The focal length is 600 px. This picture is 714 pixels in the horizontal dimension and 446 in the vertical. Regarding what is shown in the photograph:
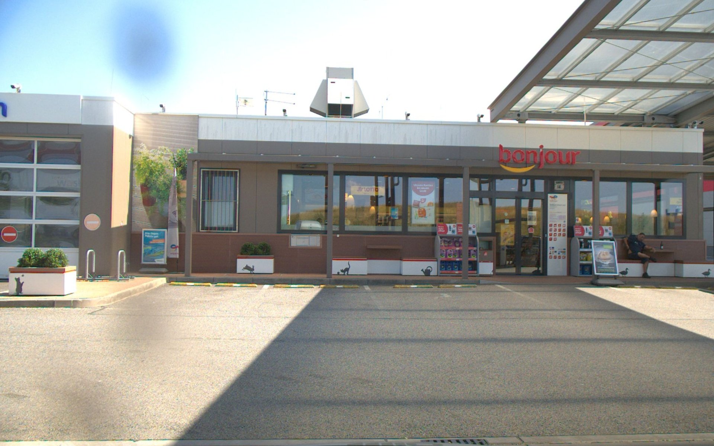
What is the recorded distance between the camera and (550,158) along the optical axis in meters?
18.2

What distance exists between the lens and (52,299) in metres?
10.7

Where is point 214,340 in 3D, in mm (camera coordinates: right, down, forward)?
(-2004, 1551, 8086)

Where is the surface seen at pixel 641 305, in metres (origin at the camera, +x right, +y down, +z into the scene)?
(5.59, 1.65, 12.04)

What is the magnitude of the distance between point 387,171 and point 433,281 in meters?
3.59

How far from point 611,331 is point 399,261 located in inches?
348

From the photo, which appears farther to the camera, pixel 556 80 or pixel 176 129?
pixel 176 129

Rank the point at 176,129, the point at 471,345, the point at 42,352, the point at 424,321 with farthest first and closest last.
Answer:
the point at 176,129 > the point at 424,321 > the point at 471,345 > the point at 42,352

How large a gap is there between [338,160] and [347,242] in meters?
2.65

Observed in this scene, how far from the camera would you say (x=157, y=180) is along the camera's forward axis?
17.1 meters

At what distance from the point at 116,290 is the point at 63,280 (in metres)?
1.20

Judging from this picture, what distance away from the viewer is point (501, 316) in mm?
10587

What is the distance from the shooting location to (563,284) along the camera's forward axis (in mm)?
15770

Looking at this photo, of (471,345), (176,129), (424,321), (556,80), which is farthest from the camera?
(176,129)

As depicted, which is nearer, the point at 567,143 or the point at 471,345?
the point at 471,345

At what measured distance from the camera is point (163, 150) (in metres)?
17.1

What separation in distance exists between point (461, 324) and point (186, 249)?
9.93 metres

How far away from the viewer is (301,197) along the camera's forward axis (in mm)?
21680

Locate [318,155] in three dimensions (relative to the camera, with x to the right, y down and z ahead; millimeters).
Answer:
(-1313, -1771, 17567)

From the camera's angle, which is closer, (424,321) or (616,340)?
(616,340)

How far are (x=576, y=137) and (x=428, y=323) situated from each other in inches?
428

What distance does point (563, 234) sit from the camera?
59.5 feet

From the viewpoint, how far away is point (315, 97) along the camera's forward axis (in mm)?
20072
